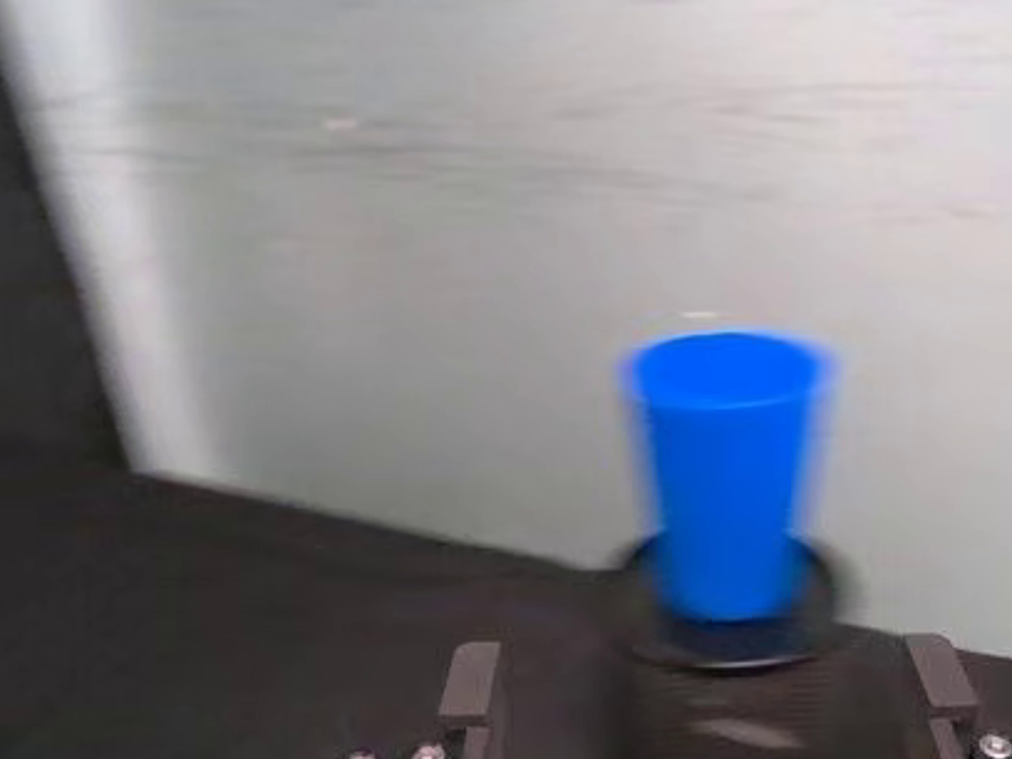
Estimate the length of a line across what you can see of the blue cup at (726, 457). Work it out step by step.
Actual size: about 9.6 cm
Opposite edges: (726, 333), (726, 621)
Apparent size = 621 - 333 = 288 px
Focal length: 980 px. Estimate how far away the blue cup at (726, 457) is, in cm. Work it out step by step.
Distance from the camera = focal length * actual size / apparent size = 980 * 9.6 / 288 = 32.7 cm
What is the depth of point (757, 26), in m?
0.671
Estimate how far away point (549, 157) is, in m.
0.766
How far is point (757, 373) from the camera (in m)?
0.334
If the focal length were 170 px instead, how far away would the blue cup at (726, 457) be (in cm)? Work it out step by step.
Distance from the camera = focal length * actual size / apparent size = 170 * 9.6 / 288 = 5.7 cm
